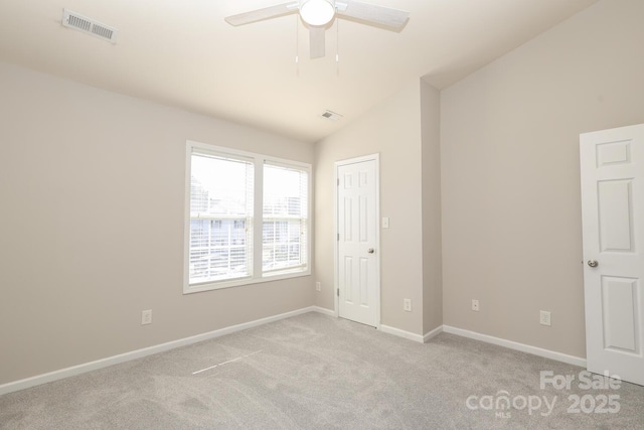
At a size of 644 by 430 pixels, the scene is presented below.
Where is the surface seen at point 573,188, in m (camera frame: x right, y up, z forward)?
(2.30, 0.24, 2.94)

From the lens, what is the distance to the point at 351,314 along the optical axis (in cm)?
413

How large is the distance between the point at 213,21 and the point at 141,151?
4.78 ft

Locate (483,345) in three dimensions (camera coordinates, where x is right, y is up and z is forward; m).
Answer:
(1.67, -1.35, 3.31)

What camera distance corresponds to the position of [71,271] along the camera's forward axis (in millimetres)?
2697

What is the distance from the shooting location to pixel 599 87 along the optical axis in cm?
284

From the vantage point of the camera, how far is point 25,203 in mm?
2502

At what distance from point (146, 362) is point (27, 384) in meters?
0.81

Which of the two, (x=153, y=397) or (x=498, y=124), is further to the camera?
(x=498, y=124)

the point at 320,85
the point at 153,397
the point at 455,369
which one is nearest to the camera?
the point at 153,397

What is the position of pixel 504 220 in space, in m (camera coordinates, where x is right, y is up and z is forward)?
(1.90, -0.05, 3.34)

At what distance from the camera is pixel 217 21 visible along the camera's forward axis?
2.34 meters

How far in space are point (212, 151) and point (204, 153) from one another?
96 millimetres

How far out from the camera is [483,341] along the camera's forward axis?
343cm

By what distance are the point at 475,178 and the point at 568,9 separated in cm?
167

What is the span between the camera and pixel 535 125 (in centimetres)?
316

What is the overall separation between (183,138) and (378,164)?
2209mm

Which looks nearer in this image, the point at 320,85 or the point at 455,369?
the point at 455,369

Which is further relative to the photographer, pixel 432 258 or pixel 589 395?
pixel 432 258

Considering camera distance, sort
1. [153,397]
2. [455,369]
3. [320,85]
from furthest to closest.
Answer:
[320,85] → [455,369] → [153,397]

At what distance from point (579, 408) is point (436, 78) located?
10.4ft

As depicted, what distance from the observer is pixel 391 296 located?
12.2 feet

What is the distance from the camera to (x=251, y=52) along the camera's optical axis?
2.73 meters
